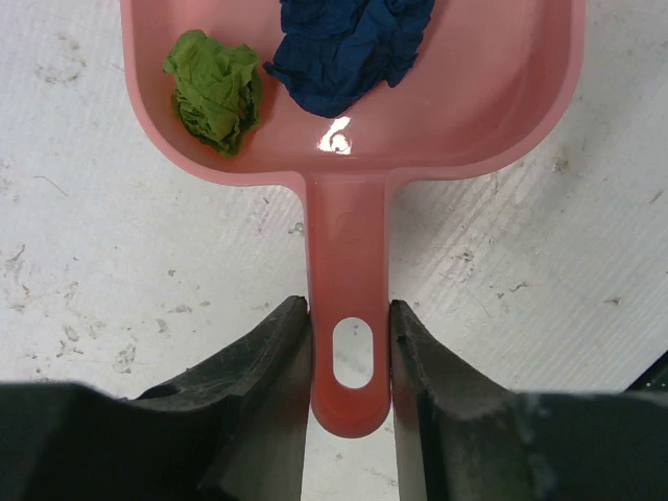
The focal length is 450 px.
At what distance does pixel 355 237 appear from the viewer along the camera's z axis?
0.134 metres

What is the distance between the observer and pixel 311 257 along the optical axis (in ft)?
0.446

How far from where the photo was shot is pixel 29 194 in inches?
9.03

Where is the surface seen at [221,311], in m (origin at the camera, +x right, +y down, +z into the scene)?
(-0.057, 0.031, 0.235)

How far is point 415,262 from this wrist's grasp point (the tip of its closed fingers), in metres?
0.068

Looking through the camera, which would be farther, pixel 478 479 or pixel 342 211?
pixel 342 211

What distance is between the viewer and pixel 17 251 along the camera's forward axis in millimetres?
242

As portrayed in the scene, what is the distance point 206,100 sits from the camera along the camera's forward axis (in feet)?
0.473

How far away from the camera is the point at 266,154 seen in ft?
0.524

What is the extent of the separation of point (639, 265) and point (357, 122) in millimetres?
141

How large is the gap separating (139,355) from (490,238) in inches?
7.68

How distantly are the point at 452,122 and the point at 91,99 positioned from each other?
0.159 m

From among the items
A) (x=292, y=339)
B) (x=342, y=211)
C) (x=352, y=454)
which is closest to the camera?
(x=292, y=339)

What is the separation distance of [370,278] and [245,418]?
0.076 metres

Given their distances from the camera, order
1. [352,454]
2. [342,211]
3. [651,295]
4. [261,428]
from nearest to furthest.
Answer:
[261,428] → [342,211] → [651,295] → [352,454]

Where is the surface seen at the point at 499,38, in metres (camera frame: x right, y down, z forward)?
(0.054, -0.070, 0.145)

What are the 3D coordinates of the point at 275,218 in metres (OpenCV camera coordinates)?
(-0.027, -0.015, 0.212)

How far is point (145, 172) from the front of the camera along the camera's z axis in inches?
8.45

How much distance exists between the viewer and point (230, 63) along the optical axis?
0.144 m

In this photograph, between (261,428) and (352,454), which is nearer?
(261,428)

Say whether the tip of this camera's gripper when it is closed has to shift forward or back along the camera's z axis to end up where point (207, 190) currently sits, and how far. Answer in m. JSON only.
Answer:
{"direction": "forward", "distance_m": 0.063}

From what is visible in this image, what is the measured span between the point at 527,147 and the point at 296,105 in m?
0.078

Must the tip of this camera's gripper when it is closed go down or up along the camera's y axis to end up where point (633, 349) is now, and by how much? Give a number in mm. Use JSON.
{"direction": "down", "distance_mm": 28}

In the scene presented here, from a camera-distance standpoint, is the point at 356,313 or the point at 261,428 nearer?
the point at 261,428

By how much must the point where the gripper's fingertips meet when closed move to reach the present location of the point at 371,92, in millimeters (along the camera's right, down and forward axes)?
(8, -73, 5)

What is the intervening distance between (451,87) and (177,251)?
14.9 cm

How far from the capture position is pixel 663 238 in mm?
184
